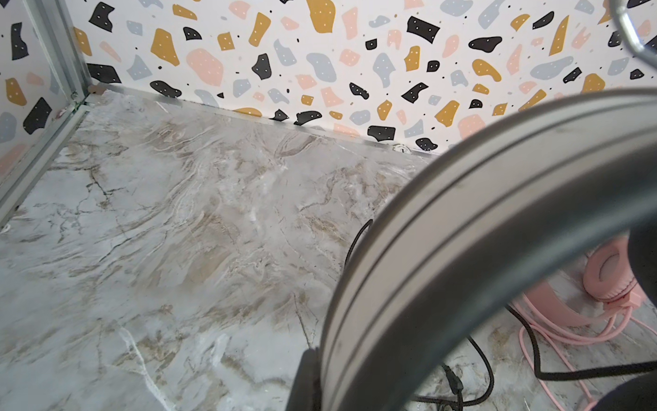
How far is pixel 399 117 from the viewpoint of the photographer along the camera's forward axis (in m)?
0.598

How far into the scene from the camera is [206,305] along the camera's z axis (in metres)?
0.362

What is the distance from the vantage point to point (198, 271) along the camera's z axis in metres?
0.381

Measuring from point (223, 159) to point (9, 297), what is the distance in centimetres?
26.9

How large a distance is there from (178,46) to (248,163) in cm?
20.7

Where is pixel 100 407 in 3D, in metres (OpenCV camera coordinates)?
(-0.202, 0.166, 0.293)

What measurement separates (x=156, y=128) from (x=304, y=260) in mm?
301

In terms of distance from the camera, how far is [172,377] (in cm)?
31.8

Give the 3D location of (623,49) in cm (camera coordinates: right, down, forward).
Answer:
(48.6, -24.0, 49.6)

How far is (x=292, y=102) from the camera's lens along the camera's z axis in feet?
1.873

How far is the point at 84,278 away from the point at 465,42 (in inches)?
23.41

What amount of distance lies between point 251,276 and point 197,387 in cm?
11.7

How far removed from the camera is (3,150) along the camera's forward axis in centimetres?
42.7

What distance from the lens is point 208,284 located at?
1.231ft

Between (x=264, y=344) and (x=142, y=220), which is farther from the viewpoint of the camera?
(x=142, y=220)

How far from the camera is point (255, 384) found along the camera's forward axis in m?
0.330

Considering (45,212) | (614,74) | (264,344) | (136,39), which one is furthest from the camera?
(614,74)

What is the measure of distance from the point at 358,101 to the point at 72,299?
1.571 ft

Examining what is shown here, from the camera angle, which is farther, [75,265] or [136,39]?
[136,39]

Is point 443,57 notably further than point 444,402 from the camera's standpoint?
Yes

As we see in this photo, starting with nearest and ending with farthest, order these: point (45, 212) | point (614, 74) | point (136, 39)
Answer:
point (45, 212) → point (136, 39) → point (614, 74)

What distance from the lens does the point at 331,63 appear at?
517mm

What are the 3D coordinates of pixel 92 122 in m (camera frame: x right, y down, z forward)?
(-0.344, -0.114, 0.466)
